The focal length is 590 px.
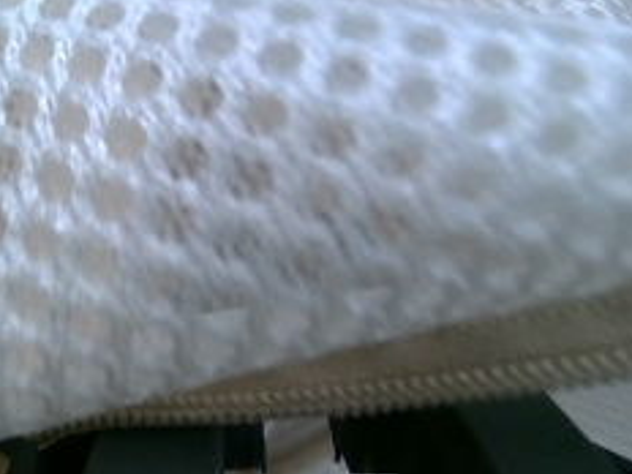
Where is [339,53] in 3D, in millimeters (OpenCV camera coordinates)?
(2, -16, 52)

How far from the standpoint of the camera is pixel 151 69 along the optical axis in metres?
0.06

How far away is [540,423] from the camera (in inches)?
2.68

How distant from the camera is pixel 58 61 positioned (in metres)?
0.06

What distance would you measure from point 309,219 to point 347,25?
0.056 ft

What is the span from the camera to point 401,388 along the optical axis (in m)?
0.06

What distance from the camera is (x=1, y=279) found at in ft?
0.18

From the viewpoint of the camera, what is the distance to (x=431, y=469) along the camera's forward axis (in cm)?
7.2

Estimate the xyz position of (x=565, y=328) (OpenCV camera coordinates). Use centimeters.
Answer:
(2.4, 0.9, 6.1)

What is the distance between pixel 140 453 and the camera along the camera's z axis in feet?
0.19

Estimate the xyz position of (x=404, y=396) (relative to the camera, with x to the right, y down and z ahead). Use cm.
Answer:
(0.9, 1.7, 6.5)

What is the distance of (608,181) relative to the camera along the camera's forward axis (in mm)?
50

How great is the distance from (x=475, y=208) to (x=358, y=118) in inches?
0.48

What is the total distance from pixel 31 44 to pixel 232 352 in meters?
0.04

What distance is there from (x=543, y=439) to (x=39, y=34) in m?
0.07

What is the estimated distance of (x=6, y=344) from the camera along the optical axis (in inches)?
2.20

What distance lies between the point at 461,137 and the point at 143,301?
0.103 feet
